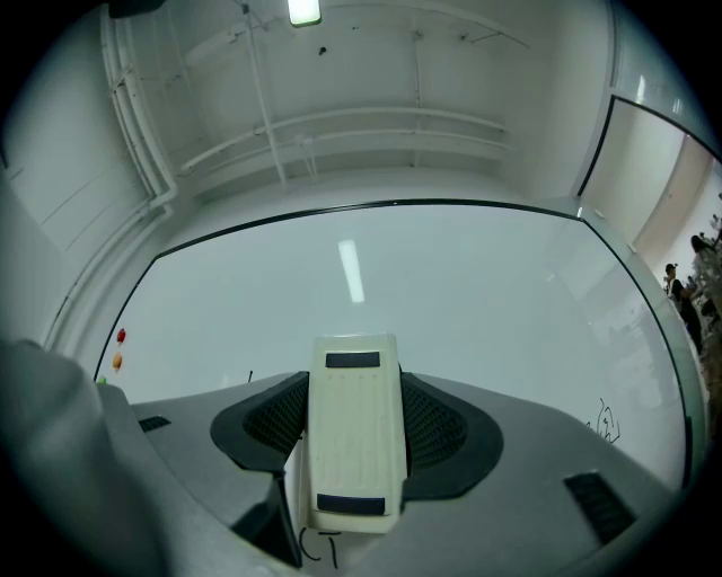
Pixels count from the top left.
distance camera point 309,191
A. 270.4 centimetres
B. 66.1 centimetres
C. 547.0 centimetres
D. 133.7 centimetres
D
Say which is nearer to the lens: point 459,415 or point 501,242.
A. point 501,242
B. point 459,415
B
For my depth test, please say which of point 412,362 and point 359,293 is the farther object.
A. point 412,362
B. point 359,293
B
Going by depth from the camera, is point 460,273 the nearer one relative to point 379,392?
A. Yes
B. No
B
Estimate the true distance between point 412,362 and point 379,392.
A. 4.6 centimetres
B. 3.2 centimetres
A
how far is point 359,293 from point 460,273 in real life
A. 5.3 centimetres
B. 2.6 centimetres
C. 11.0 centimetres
C
